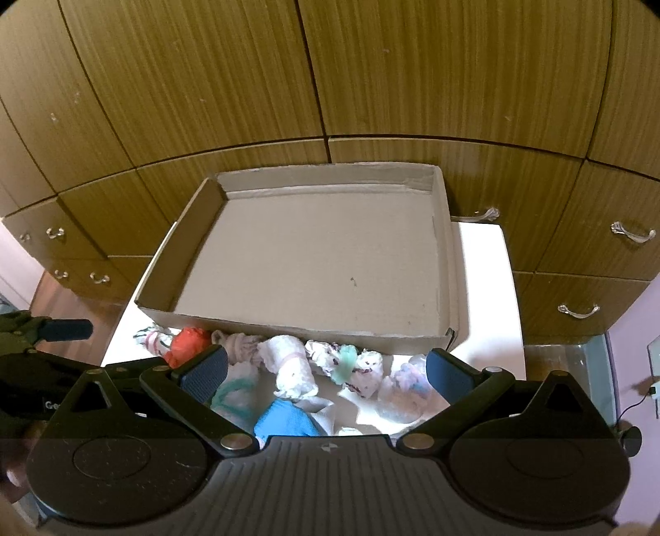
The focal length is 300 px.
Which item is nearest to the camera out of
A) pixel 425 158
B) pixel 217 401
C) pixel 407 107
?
pixel 217 401

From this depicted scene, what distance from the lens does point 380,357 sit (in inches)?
9.47

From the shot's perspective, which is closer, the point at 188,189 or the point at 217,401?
the point at 217,401

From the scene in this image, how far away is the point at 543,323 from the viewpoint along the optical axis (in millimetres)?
629

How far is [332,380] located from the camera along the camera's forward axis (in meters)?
0.259

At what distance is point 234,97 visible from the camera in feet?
1.067

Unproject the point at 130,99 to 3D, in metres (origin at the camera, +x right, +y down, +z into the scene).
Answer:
(-0.291, -0.275, 0.333)

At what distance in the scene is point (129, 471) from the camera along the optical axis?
4.2 centimetres

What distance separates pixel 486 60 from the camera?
227mm

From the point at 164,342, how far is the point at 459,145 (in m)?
0.396

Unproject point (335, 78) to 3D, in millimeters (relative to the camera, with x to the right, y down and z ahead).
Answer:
(9, -227, 289)

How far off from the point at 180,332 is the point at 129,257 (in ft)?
1.866

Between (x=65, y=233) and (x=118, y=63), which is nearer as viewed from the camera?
(x=118, y=63)

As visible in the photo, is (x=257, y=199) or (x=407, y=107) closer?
(x=407, y=107)

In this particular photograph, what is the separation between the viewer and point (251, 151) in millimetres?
389

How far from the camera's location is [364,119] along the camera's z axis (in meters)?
0.326

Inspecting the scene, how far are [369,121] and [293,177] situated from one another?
130 mm

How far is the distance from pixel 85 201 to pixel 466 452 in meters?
0.788

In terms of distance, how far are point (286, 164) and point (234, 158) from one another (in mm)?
77

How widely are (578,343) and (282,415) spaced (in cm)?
93.6

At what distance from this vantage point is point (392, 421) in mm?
226

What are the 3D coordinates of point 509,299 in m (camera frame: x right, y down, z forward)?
(0.185, 0.015, 0.280)

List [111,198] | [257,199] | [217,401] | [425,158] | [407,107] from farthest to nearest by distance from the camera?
1. [111,198]
2. [257,199]
3. [425,158]
4. [407,107]
5. [217,401]
